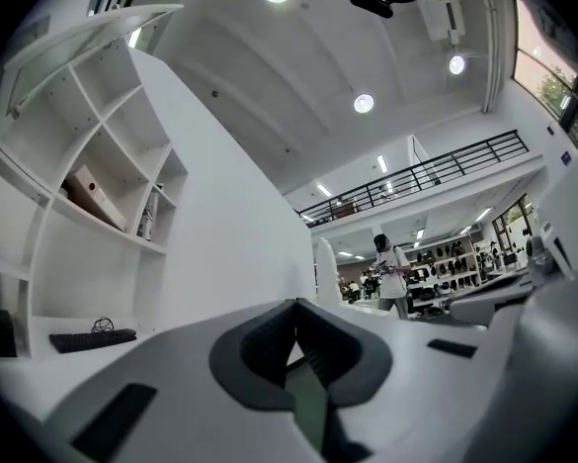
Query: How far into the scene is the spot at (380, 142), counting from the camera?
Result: 4.325 m
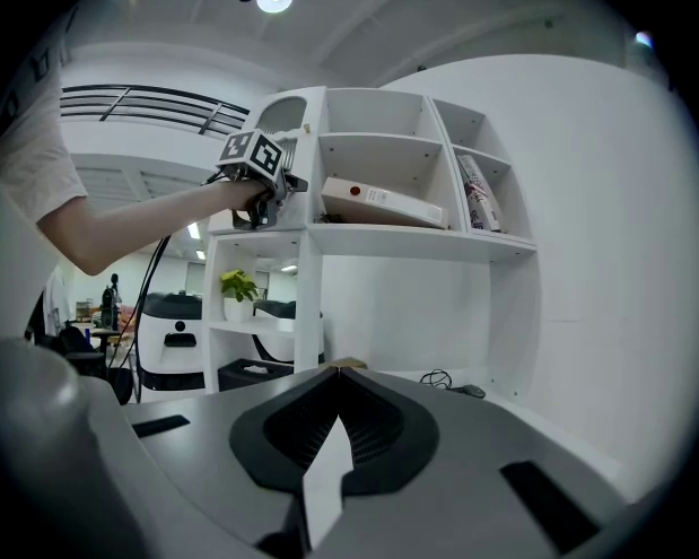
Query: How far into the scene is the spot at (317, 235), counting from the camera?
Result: 0.423 m
